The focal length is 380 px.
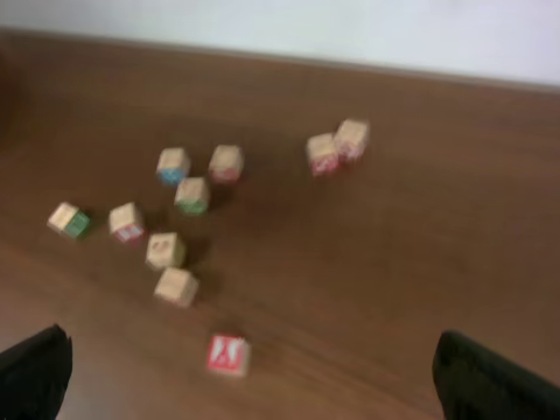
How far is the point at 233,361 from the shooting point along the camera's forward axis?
34.5 cm

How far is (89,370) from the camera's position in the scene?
0.39 metres

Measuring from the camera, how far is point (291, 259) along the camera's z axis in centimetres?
42.0

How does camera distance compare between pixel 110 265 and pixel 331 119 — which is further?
pixel 331 119

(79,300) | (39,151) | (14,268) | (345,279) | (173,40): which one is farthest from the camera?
(173,40)

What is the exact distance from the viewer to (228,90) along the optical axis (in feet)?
1.89

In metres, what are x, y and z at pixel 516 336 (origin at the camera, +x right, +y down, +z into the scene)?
(0.209, 0.112, 0.351)

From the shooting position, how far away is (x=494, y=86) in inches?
19.60

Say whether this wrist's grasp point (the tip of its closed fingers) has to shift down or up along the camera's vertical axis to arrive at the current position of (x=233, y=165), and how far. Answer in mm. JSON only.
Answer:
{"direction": "up", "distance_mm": 90}

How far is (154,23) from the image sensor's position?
63.9 centimetres

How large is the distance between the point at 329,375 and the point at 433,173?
25.2 centimetres

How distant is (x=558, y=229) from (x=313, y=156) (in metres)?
0.26

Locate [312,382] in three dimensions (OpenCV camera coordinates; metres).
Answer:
(0.029, 0.160, 0.354)

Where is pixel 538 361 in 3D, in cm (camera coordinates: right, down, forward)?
(22.0, 12.9, 33.9)

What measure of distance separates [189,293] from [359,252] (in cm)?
18.8

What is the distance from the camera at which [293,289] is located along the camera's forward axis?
1.319ft

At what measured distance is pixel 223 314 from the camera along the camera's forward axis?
1.312ft

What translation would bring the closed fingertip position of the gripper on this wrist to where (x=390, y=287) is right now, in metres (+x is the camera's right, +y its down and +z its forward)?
(0.117, 0.043, 0.294)

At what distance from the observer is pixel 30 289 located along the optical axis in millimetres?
450

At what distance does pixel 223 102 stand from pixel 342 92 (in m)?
0.17

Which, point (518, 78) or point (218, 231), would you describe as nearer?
point (218, 231)

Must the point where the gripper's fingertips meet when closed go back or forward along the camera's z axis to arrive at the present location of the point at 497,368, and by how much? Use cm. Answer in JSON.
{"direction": "back", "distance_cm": 1.9}

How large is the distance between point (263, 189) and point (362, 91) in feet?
0.66

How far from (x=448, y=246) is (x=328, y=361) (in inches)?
6.66

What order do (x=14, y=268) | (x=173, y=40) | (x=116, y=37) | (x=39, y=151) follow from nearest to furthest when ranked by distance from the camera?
(x=14, y=268) < (x=39, y=151) < (x=173, y=40) < (x=116, y=37)

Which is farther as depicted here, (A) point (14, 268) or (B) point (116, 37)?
(B) point (116, 37)

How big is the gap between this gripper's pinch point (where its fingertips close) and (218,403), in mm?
306
